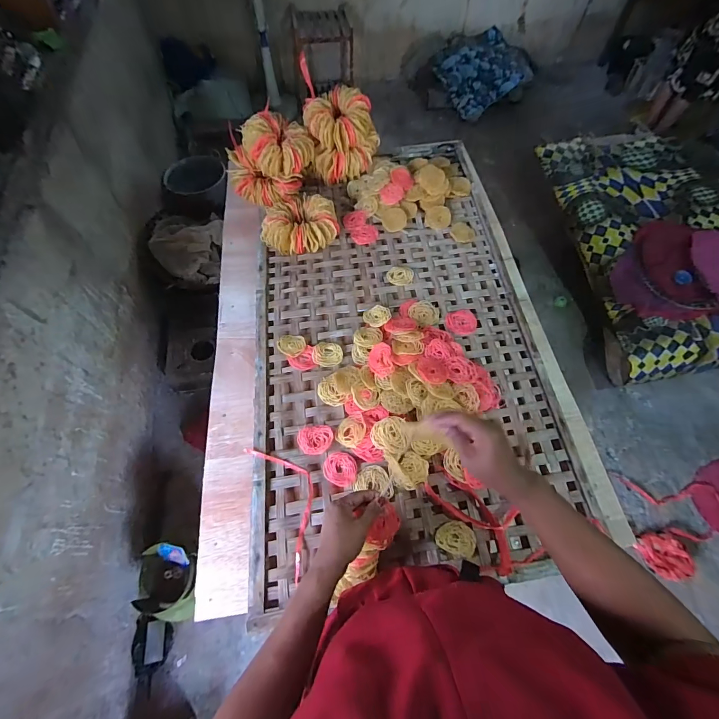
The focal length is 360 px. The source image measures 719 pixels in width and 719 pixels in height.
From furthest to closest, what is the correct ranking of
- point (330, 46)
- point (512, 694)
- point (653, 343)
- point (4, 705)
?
1. point (330, 46)
2. point (653, 343)
3. point (4, 705)
4. point (512, 694)

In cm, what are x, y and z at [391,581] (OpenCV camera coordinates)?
(4.1, 27.8, 45.0)

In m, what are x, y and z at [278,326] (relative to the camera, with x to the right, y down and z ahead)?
(-0.185, -0.075, 0.820)

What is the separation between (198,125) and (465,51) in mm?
1642

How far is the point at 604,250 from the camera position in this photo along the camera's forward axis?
4.894ft

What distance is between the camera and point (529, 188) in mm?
1898

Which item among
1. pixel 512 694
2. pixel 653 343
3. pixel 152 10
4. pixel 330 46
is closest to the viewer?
pixel 512 694

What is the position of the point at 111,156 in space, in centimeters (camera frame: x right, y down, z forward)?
(-94.9, -77.6, 137.6)

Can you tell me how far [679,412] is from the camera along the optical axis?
1.361m

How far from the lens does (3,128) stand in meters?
0.971

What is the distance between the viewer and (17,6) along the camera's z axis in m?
1.066

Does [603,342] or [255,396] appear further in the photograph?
[603,342]

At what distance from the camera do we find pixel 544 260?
70.89 inches

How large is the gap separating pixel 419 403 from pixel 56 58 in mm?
1625

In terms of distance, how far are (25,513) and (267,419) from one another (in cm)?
62.2

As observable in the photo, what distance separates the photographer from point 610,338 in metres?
1.439

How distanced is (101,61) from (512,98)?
219.2 cm

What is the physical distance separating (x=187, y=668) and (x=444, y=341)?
1185mm

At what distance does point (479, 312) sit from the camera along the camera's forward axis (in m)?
0.858

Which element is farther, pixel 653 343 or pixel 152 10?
pixel 152 10

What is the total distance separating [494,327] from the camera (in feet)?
2.747

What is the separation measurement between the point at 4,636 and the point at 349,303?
98.2cm

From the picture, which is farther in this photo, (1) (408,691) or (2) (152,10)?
(2) (152,10)
